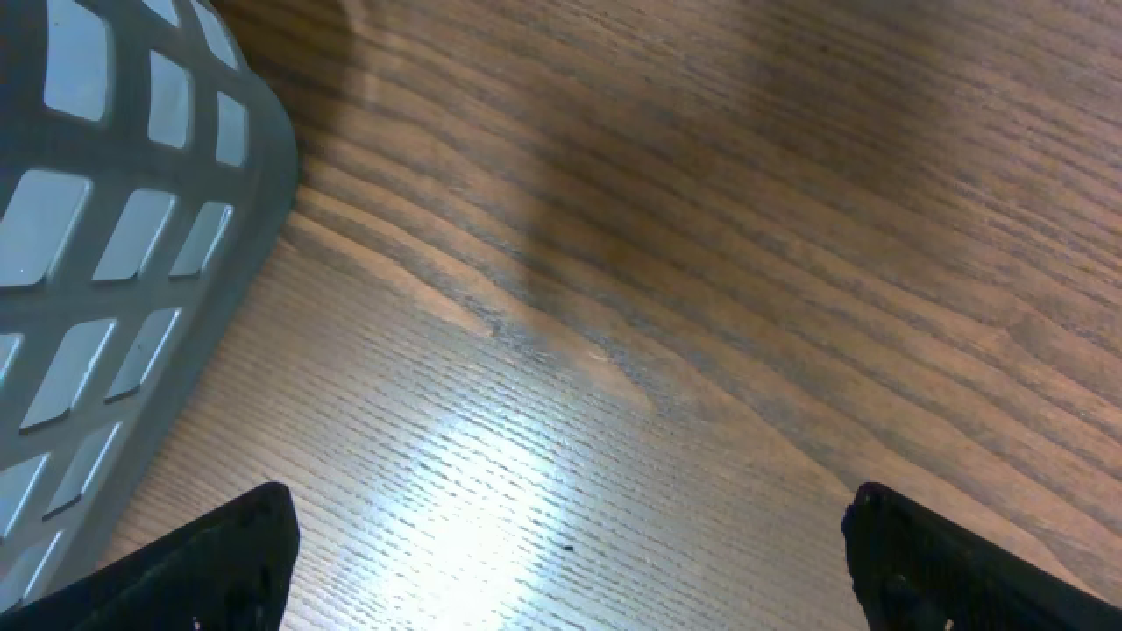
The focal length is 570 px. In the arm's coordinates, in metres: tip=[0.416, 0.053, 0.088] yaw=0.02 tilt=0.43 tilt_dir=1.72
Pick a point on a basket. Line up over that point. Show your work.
Basket: at (106, 246)
Spot straight below the gripper: (580, 408)
Gap right in the image ≈ -0.092 m
Gap up in the image ≈ 0.046 m
Image right, in the arm's axes = (cos(yaw), sin(yaw)) = (cos(0.02), sin(0.02)) = (1.000, 0.020)
Image up, in the arm's axes = (-sin(yaw), cos(yaw)) = (-0.020, 1.000)
Move = gap right · image right + gap up · image up = -0.092 · (1.000, 0.020) + 0.046 · (-0.020, 1.000) = (-0.093, 0.044) m
Goal = tip + move = (0.416, 0.053) + (-0.093, 0.044) = (0.323, 0.097) m
Length of the move = √((-0.093)² + 0.044²) = 0.103 m
Already lined up (within 0.02 m)? 0.103 ≥ 0.02, so no
